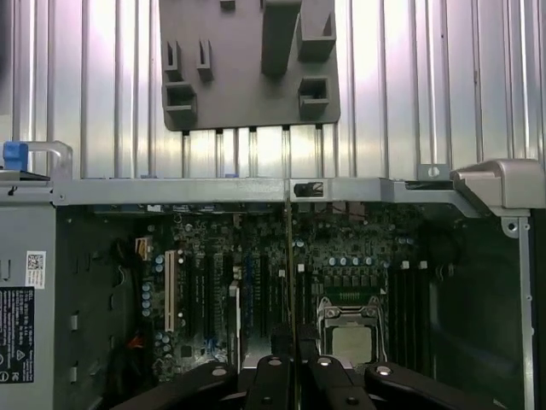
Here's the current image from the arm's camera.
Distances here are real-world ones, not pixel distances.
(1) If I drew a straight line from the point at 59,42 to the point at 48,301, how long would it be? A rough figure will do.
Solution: Around 33 cm.
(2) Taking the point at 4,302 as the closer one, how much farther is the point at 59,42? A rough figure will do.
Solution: Close to 17 cm.
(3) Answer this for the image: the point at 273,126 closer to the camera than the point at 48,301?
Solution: nope
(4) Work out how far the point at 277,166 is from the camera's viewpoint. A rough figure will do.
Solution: Its depth is about 40 cm.
